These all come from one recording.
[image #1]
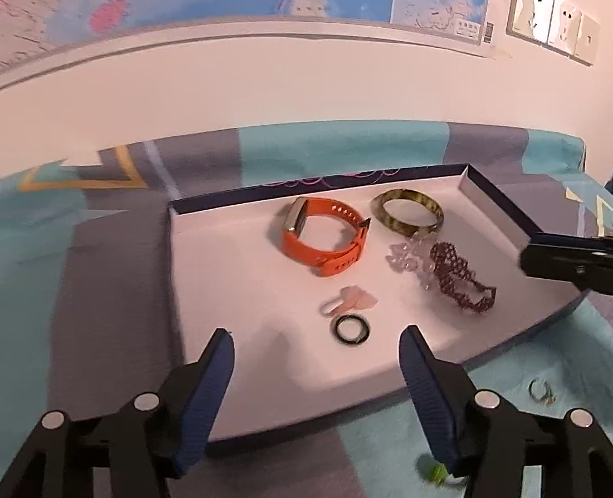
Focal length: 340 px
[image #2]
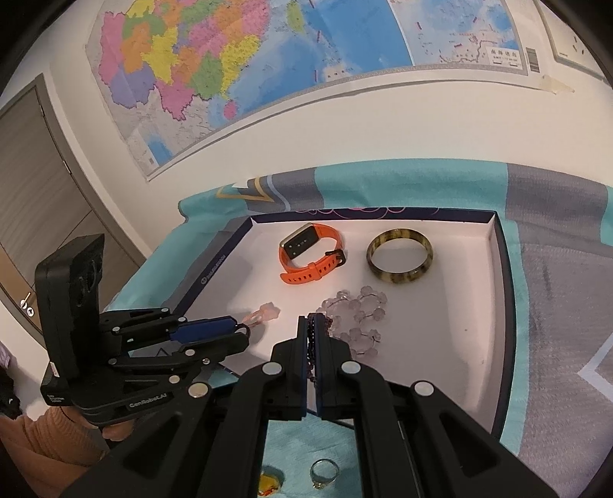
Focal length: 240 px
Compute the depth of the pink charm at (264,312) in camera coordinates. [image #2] 8.5 inches
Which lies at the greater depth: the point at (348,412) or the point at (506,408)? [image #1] the point at (348,412)
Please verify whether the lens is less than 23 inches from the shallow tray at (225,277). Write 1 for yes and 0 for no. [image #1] 1
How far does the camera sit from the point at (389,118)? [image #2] 8.8 inches
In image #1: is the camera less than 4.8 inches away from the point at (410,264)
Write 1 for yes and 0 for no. 0
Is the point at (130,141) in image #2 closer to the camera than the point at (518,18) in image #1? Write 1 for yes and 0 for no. 0
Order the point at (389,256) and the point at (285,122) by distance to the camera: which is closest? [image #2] the point at (389,256)
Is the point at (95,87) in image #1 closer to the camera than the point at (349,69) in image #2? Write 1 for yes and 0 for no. 0
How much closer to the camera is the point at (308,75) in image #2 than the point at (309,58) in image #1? 3.2 inches
